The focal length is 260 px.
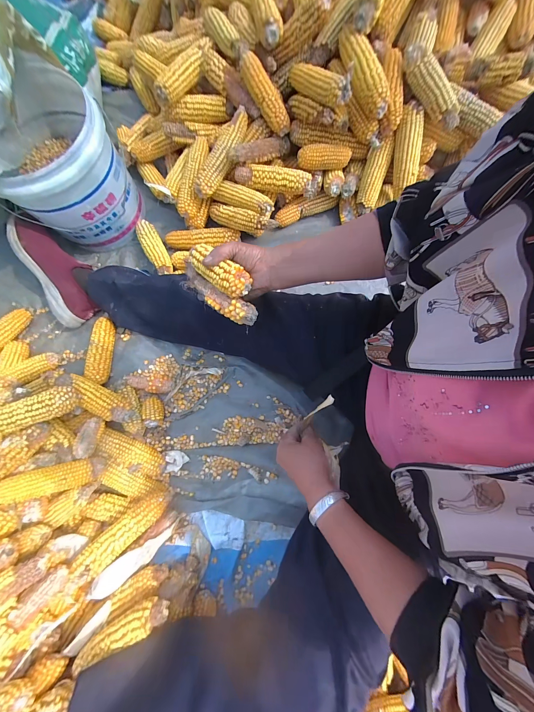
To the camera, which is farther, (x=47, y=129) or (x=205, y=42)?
(x=47, y=129)

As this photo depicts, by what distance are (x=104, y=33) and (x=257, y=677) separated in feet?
4.71

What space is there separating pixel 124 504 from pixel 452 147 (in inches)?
41.33

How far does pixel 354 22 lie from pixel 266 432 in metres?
0.78

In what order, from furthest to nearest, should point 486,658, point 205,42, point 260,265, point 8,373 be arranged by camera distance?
point 8,373 → point 205,42 → point 260,265 → point 486,658

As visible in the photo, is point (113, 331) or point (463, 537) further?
point (113, 331)

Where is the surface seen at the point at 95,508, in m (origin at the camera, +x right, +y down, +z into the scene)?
(-0.330, 0.295, 0.518)

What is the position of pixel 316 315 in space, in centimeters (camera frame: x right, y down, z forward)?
(9.4, -7.6, 48.4)

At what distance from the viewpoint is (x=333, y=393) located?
0.49m

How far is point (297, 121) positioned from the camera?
563 millimetres

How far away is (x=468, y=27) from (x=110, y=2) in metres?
0.88

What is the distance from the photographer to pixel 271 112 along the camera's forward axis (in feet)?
1.77

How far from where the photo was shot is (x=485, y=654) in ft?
0.61

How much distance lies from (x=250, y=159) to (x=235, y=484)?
70.5 centimetres

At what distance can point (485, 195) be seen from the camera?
0.20 meters

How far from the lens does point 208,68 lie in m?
0.52

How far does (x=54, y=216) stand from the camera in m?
0.54

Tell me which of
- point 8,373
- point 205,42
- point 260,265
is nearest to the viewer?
point 260,265

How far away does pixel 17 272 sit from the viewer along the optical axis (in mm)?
684

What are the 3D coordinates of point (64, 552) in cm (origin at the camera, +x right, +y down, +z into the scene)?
(-34.4, 33.4, 45.8)

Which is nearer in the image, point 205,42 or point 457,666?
point 457,666

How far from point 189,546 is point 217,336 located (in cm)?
42.7

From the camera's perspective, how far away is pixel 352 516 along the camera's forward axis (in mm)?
317
